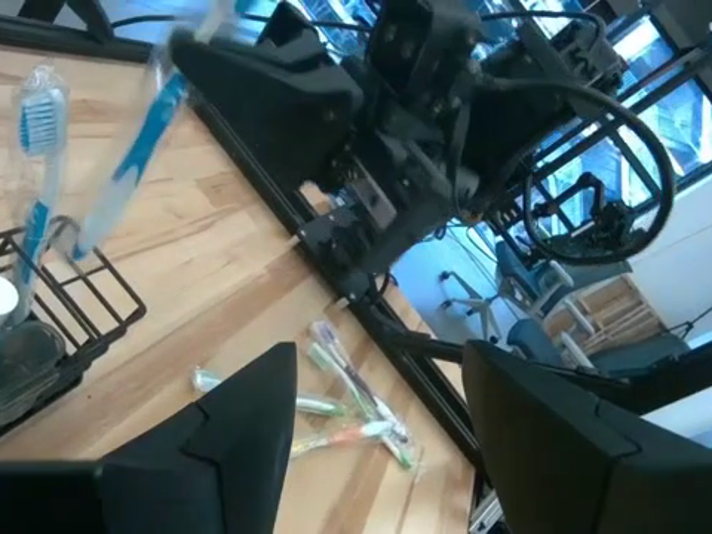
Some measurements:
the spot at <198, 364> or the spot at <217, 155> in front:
spot at <198, 364>
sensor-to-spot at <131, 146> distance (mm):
214
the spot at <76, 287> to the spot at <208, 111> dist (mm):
368
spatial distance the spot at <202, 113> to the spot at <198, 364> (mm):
388
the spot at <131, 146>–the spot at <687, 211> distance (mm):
4309
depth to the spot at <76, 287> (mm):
364
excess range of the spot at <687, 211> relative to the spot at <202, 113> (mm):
2991
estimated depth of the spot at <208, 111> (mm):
652
